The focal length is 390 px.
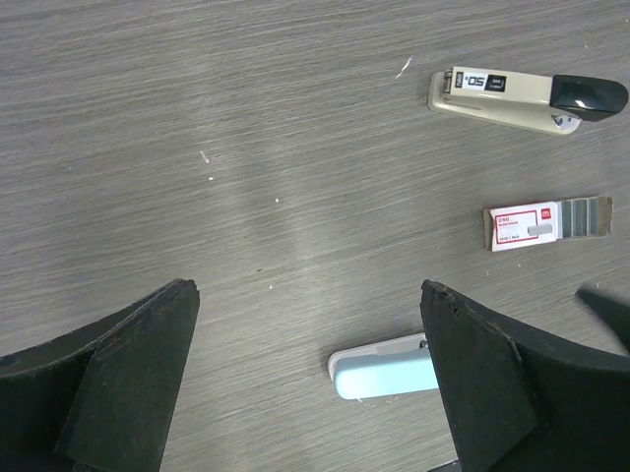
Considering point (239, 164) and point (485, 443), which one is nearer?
point (485, 443)

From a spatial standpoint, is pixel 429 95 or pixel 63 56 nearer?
pixel 63 56

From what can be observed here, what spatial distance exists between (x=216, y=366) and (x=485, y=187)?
0.947ft

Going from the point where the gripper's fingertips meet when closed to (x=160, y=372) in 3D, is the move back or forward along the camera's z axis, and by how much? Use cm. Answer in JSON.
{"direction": "back", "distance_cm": 3.7}

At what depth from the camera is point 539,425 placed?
0.235 feet

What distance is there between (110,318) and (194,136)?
23.2cm

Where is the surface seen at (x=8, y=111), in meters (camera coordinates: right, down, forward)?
(-0.225, -0.093, 0.280)

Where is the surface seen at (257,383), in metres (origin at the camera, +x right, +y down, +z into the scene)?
(-0.050, 0.125, 0.332)

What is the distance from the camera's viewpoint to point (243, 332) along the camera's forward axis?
0.326 meters

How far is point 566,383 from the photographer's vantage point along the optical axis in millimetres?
64

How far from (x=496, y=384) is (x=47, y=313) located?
325 mm

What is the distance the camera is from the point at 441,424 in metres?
0.368

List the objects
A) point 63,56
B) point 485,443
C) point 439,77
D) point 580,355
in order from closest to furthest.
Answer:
point 580,355 → point 485,443 → point 63,56 → point 439,77

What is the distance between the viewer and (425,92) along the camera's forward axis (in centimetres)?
33.9

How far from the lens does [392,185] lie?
1.114 feet

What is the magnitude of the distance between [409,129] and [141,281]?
0.259 meters

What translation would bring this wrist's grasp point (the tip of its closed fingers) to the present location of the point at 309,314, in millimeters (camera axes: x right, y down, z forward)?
(-2, 48, 186)

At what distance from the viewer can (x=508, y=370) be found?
8.2cm

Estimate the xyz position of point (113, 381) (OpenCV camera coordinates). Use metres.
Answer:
(-0.045, 0.032, 0.086)

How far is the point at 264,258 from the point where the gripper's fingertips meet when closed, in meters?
0.179

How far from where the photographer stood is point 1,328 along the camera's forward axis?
29.1 cm

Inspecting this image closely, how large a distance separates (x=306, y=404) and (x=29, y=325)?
0.761 ft

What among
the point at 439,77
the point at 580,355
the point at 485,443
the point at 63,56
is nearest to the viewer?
the point at 580,355

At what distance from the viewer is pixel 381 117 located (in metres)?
0.333

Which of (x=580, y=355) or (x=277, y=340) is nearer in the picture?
(x=580, y=355)

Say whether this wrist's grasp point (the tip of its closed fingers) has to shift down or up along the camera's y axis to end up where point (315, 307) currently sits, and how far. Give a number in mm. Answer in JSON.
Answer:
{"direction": "down", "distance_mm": 42}

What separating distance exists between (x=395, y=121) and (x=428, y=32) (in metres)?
0.083
